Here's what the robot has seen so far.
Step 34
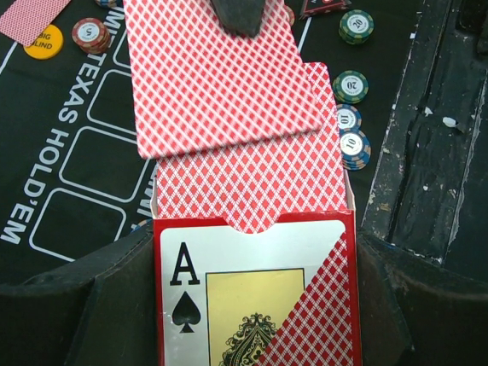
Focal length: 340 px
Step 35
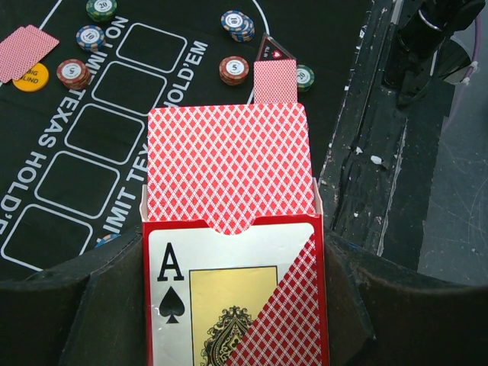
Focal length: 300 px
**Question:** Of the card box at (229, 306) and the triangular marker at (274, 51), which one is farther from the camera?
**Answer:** The triangular marker

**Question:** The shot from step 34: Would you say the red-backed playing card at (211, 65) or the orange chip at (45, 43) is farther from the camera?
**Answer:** The orange chip

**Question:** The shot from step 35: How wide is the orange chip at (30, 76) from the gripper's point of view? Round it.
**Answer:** About 0.05 m

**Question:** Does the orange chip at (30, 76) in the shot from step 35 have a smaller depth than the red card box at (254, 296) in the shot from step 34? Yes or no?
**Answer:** No

